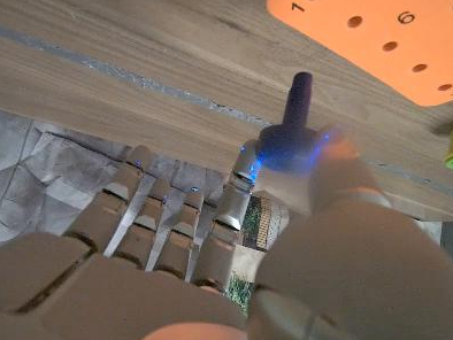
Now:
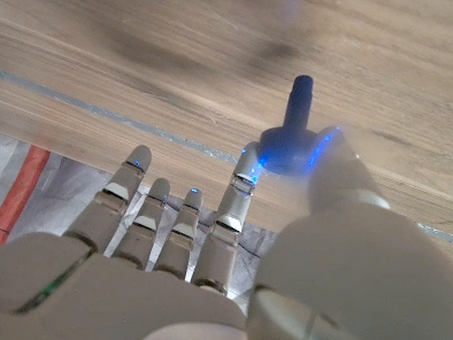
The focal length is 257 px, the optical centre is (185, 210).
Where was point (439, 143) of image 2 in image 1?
[269, 28]
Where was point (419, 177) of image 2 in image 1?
[269, 73]
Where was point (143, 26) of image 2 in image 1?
out of view
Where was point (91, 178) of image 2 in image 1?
out of view
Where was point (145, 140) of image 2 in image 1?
[15, 53]
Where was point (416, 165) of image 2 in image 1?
[262, 58]
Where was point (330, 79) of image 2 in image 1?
out of view
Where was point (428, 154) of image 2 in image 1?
[266, 43]
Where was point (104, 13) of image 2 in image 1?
out of view
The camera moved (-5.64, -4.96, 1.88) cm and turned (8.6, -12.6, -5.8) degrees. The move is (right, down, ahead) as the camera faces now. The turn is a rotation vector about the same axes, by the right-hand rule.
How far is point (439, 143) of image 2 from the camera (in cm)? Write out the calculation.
In image 1: (269, 28)
Lens distortion: small, but non-square pixels can throw off triangulation
Depth ~ 18.1 cm
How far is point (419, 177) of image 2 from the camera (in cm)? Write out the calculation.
In image 1: (269, 73)
Lens distortion: small, but non-square pixels can throw off triangulation
Depth ~ 22.5 cm
